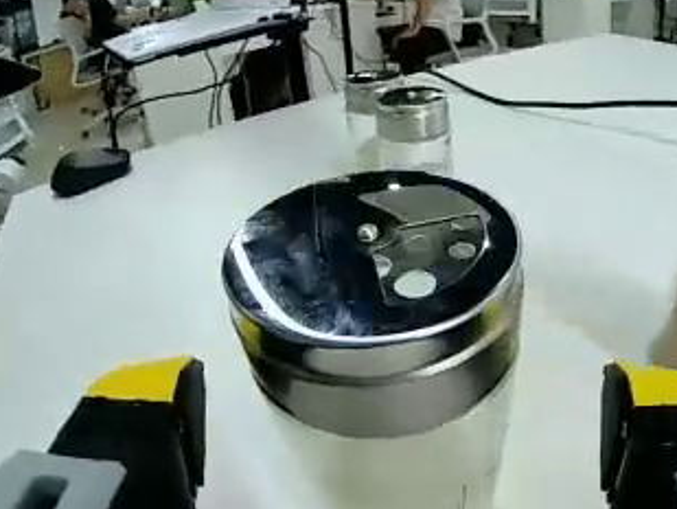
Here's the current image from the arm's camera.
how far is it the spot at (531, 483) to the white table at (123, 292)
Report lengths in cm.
I'd say 25.3 cm.
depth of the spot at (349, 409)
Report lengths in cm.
Approximately 6.9 cm.
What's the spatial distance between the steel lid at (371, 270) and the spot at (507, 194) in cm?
Roughly 27.8 cm in a straight line.
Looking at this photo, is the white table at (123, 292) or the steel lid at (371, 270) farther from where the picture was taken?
The white table is further away.
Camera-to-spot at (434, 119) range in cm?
Around 24.9 cm.
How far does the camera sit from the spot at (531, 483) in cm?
Around 14.6 cm.
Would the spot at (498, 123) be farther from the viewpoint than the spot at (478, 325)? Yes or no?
Yes.
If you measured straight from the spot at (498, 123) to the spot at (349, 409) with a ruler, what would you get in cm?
About 43.6 cm.
